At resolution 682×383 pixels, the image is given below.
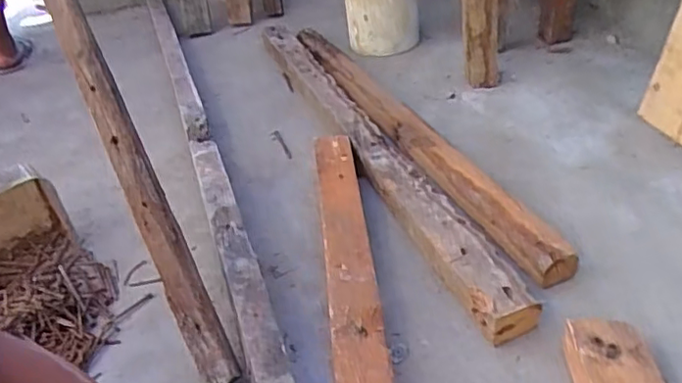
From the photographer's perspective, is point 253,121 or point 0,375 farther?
point 253,121

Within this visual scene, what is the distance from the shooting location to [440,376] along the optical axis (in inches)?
25.84

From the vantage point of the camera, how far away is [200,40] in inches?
70.71

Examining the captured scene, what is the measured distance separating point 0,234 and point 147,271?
27.8 cm

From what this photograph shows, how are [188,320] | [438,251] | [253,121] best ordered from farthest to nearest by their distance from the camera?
[253,121]
[438,251]
[188,320]

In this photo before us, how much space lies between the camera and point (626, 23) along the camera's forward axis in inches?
53.99

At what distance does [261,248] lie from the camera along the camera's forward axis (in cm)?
89.7

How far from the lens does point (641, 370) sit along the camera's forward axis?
58.4 cm

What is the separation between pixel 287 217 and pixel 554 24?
0.86m

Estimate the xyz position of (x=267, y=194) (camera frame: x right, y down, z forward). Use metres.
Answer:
(-0.122, 0.005, 1.013)

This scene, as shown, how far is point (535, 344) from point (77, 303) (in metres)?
0.58

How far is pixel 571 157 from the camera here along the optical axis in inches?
38.94

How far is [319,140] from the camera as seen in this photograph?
101.9cm

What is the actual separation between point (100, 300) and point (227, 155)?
0.41m

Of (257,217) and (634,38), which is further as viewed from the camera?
(634,38)

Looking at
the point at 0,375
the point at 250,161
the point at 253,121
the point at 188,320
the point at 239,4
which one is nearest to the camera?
the point at 0,375

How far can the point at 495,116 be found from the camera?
1130mm

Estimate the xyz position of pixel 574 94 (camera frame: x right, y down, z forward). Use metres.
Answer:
(0.457, -0.190, 1.190)

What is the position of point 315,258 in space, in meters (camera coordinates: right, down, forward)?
(-0.036, 0.092, 0.841)

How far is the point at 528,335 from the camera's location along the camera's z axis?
26.87 inches

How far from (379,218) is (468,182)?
141mm

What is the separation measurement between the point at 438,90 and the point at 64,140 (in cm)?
81.9

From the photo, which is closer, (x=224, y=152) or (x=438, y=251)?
(x=438, y=251)
